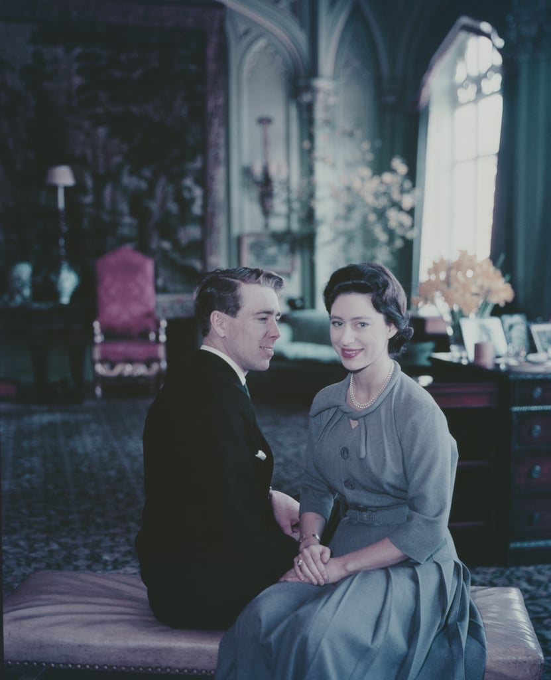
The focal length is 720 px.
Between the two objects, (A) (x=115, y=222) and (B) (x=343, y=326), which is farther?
(A) (x=115, y=222)

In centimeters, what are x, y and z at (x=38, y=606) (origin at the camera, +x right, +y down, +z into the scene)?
(-60, 68, 184)

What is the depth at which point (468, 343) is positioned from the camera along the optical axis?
11.5ft

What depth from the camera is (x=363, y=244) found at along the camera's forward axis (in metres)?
8.49

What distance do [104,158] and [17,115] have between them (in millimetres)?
1019

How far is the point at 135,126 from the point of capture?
27.0 ft

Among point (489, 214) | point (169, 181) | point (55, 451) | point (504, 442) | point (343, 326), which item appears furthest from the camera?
point (169, 181)

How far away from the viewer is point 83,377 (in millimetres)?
7574

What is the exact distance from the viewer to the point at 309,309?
8477 mm

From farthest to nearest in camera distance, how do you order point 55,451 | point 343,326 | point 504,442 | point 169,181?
point 169,181 > point 55,451 > point 504,442 > point 343,326

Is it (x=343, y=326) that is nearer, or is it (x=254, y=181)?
(x=343, y=326)

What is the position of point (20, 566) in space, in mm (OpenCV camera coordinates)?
(-1157, 1023, 3268)

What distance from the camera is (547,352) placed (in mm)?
3502

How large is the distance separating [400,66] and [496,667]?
25.2ft

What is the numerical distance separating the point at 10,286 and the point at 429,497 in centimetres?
689

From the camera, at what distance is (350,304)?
1.72 m

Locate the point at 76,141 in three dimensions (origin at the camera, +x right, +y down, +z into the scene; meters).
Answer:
(-2.23, -2.23, 8.09)

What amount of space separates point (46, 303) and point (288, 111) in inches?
139

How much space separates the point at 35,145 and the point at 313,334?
3729 millimetres

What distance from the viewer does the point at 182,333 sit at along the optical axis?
8.55 meters

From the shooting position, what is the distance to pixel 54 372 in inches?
325

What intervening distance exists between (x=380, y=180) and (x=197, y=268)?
7.78 feet

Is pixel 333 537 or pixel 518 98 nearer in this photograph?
pixel 333 537
